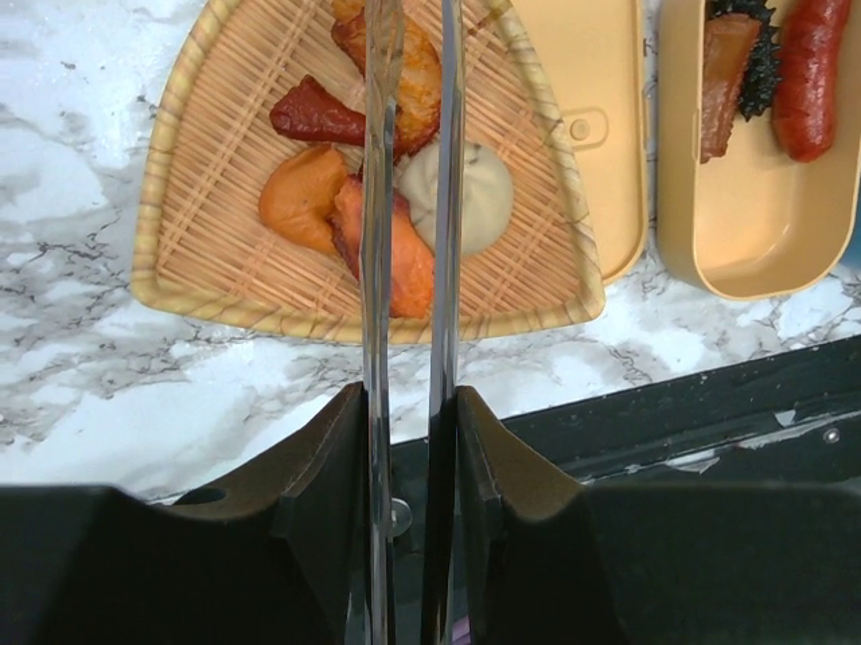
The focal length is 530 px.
If the food at (489, 188) slid steadily rightward across the picture while the red sausage at (802, 113) stayed put, would their side-to-side gap shrink at first?
a) yes b) no
Answer: a)
For a person standing where the camera is and facing the same way, which hand, left or right, is farther from the woven tray at (210, 262)?
a) right b) left
Answer: a)
Reading the picture like a line of English text, which of the red sausage at (802, 113) or the food at (489, 188) would you reach last?
a) the food b) the red sausage
Answer: b)
